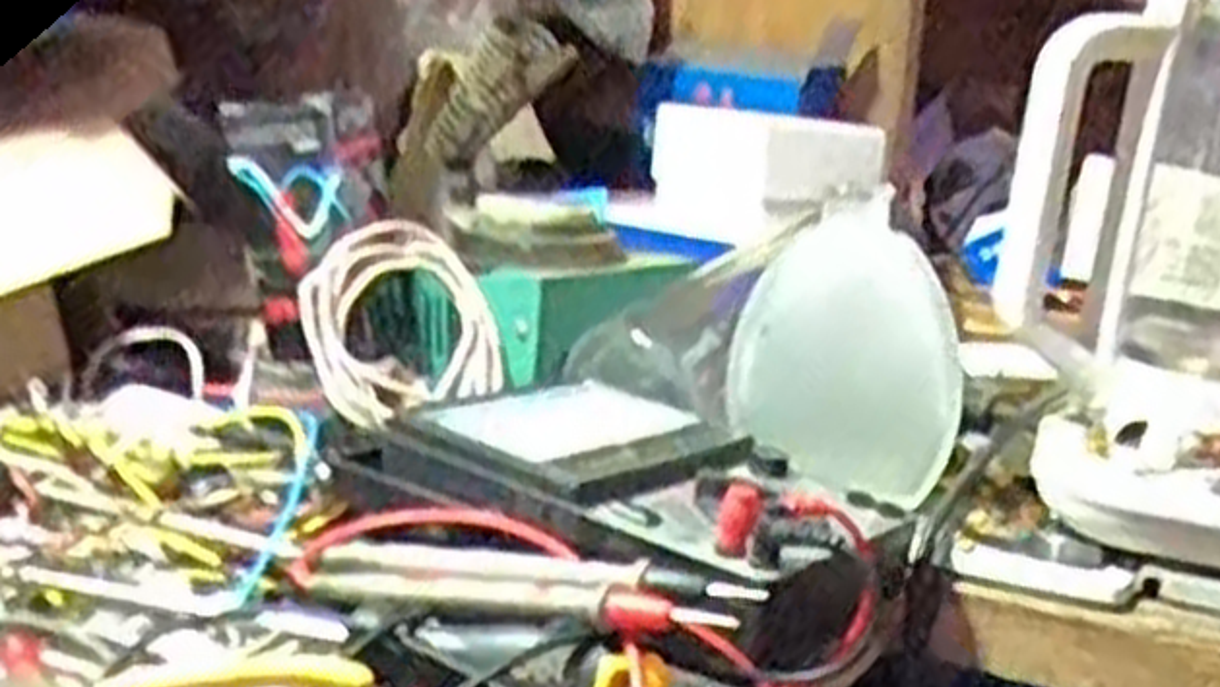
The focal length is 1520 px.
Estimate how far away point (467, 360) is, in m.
0.640
